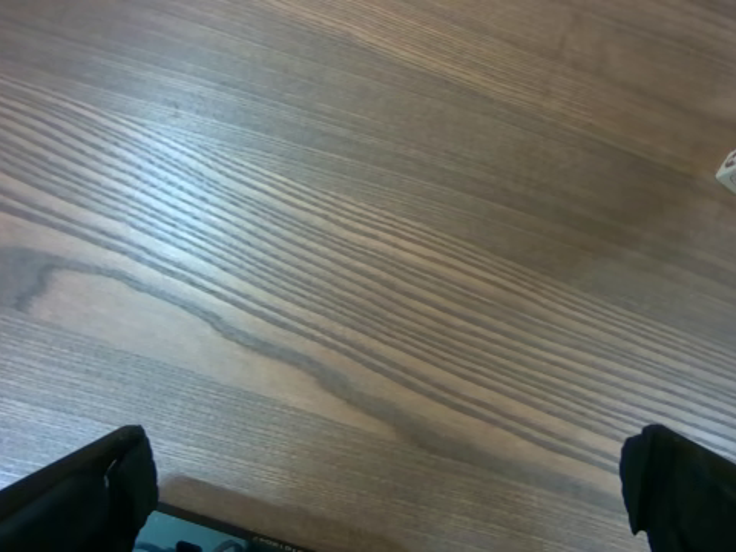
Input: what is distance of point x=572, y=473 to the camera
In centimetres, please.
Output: About 33.2cm.
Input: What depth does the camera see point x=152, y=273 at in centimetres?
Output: About 34.2cm.
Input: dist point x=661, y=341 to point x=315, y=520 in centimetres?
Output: About 27.4cm.
